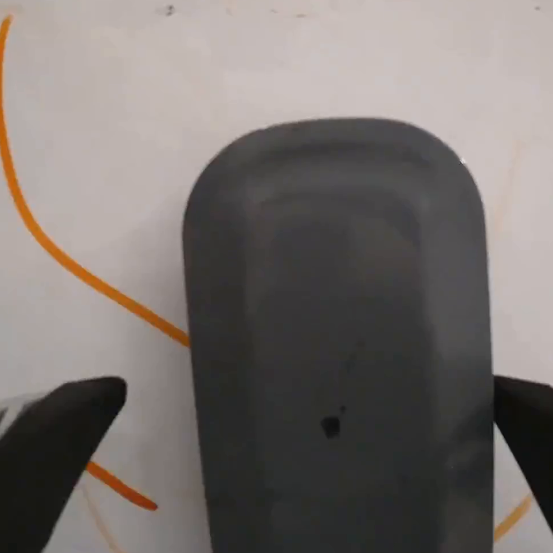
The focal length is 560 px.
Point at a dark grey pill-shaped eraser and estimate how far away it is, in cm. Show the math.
Position in the image: (340, 384)
Edge pixels: (196, 414), (493, 395)
Size in the image = √((493 - 196)² + (414 - 395)²) = 298 px
True size ≈ 5.9 cm
Depth = focal length · true size / size in the image = 560 · 5.9 / 298 = 11.1 cm
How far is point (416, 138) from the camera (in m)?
0.11
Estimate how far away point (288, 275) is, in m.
0.10
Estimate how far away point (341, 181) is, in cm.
10.3
